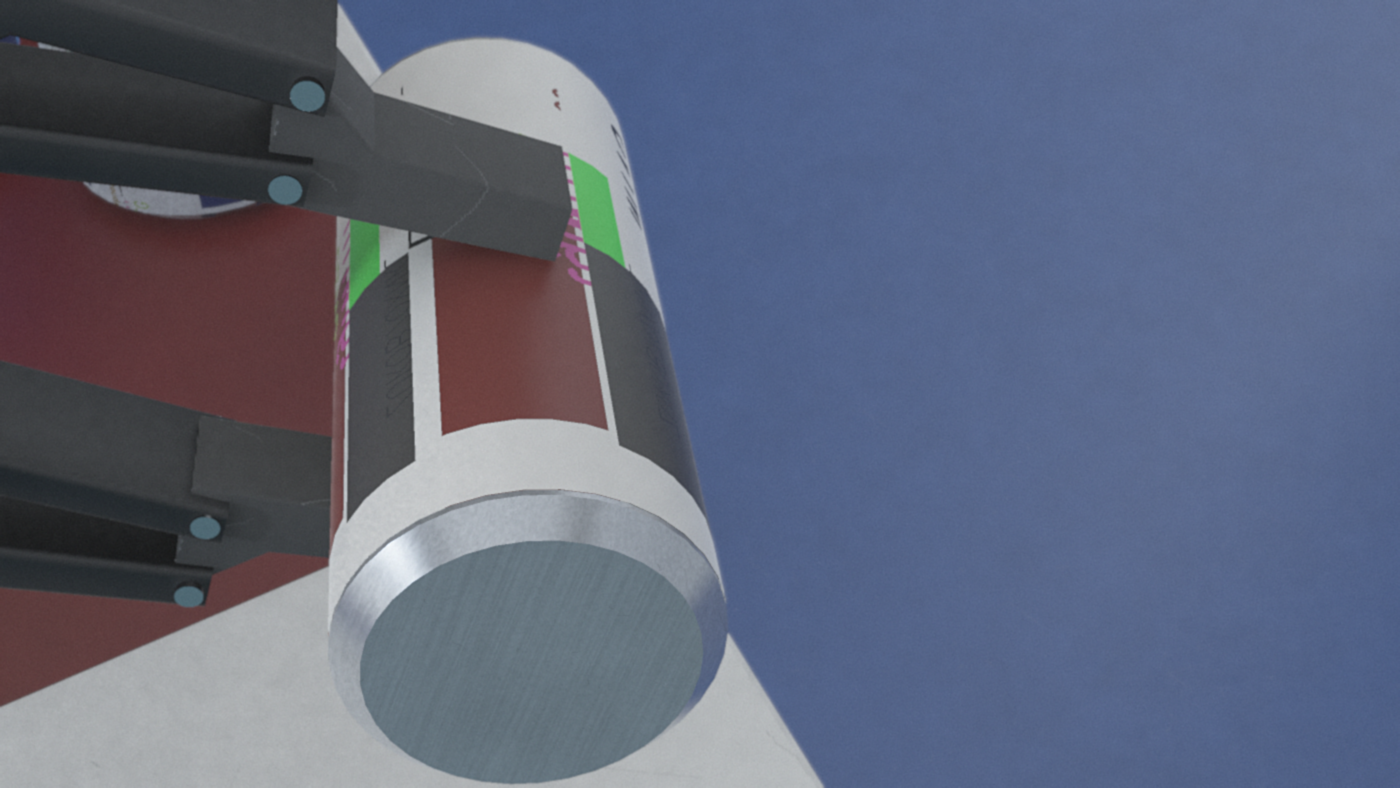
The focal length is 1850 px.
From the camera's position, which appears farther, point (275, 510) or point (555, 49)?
point (555, 49)

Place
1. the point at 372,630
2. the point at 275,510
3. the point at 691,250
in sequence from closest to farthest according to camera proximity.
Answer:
the point at 372,630, the point at 275,510, the point at 691,250

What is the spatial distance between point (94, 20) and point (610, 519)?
0.093m

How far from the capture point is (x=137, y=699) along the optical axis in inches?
14.53

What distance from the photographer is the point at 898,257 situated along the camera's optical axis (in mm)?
1558

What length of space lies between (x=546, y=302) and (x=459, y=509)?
0.045m

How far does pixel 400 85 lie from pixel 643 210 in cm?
128.4

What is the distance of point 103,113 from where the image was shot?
9.95 inches

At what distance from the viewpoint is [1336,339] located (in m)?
1.490

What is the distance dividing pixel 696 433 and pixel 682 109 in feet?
1.376

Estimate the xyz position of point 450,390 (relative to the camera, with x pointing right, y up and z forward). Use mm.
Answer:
(-34, 0, 248)

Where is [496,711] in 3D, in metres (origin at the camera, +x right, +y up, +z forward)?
(-0.027, -0.042, 0.246)

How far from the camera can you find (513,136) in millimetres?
278

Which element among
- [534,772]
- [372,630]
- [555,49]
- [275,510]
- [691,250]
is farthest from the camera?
[555,49]

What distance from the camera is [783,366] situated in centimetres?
146.2

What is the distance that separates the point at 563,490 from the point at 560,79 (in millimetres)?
116

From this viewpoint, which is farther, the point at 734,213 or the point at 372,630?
the point at 734,213

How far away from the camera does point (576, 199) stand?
0.291m

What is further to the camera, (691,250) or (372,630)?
(691,250)

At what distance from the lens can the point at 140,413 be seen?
0.979 feet

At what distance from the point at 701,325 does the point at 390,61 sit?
1.558ft

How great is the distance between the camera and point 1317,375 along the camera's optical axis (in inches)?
57.46

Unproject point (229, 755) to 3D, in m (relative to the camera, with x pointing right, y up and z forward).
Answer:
(-0.092, -0.071, 0.360)
